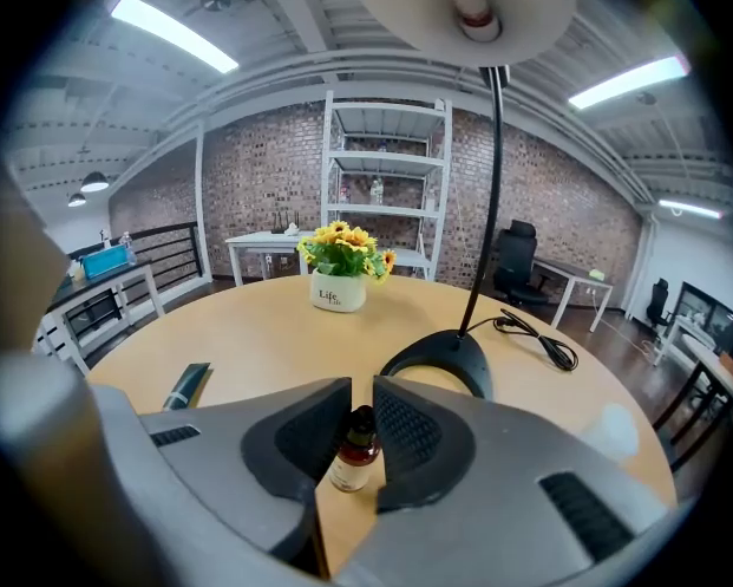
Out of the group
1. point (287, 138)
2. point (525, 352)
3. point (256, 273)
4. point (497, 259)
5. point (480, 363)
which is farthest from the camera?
point (256, 273)

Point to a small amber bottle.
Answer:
(352,458)

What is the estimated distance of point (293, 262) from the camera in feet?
7.42

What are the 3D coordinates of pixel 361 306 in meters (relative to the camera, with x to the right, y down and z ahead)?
(-0.011, 0.029, 0.402)

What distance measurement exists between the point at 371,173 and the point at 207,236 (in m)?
2.70

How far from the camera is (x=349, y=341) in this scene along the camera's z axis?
29.3cm

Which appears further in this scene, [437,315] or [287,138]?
[287,138]

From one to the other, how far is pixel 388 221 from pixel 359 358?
1968 millimetres

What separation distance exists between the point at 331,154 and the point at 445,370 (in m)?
1.58

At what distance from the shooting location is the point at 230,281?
2450mm

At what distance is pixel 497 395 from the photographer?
193 millimetres

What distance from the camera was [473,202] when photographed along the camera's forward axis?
178.9 cm

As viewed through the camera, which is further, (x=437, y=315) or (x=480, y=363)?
(x=437, y=315)

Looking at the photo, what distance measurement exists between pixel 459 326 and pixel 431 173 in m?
1.88

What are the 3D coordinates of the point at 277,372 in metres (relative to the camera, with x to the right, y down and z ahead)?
(-0.121, 0.109, 0.218)

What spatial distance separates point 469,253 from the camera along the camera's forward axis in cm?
202.8

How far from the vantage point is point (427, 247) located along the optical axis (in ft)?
6.74

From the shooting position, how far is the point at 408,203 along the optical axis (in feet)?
6.14
